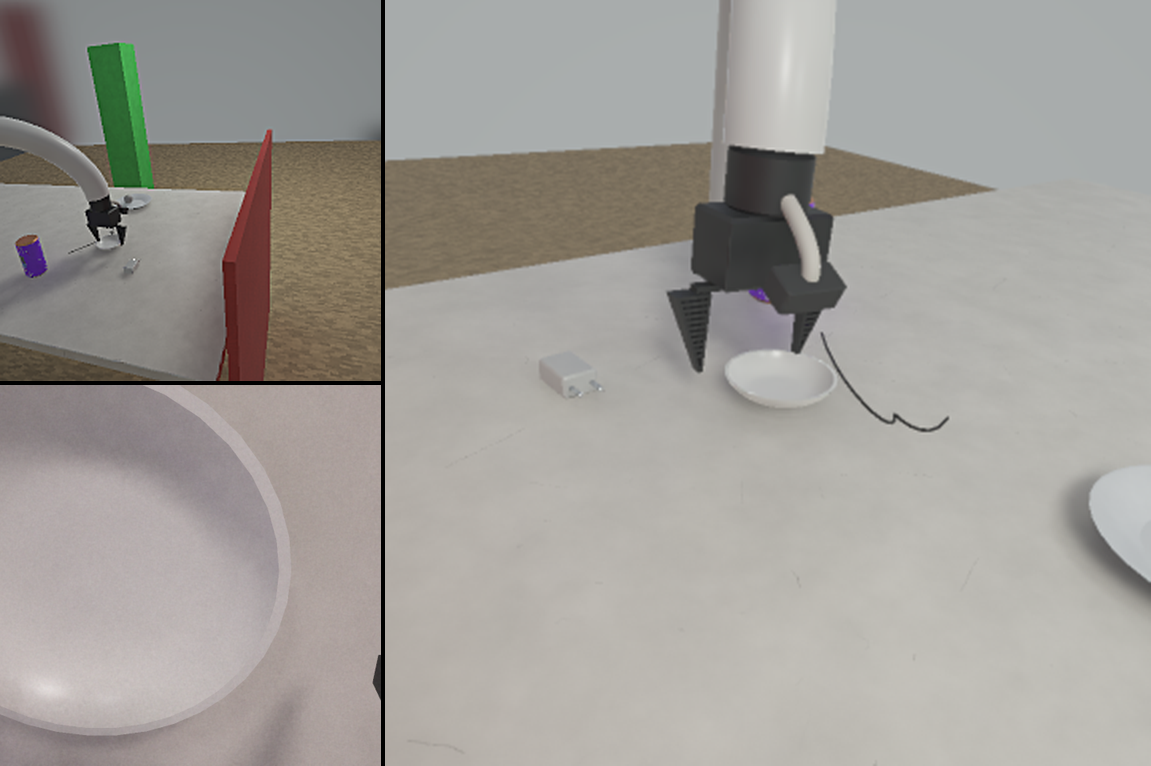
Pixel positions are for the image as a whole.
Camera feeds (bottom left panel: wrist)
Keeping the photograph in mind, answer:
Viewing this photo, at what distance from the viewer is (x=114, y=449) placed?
0.332ft

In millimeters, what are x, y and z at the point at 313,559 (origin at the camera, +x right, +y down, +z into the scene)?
(36, -5, 119)

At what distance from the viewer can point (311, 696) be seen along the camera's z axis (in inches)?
5.58

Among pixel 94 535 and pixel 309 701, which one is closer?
pixel 94 535

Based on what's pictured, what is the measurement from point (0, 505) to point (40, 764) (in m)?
0.102

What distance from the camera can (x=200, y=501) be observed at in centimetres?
10.6

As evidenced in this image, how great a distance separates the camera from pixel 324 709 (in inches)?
5.68

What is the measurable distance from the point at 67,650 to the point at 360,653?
0.094m

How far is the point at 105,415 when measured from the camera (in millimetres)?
94

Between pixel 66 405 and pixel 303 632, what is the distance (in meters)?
0.093

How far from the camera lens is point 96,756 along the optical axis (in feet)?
0.508

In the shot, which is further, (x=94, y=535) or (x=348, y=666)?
(x=348, y=666)

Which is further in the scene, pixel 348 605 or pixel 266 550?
pixel 348 605

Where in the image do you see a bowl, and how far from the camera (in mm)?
(111, 555), 114 mm

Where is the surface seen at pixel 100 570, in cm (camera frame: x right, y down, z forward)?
(-2.5, -0.1, 11.7)

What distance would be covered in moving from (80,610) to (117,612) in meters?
0.011

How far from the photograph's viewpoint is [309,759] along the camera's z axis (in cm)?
15.5

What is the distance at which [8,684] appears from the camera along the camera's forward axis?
0.120 metres
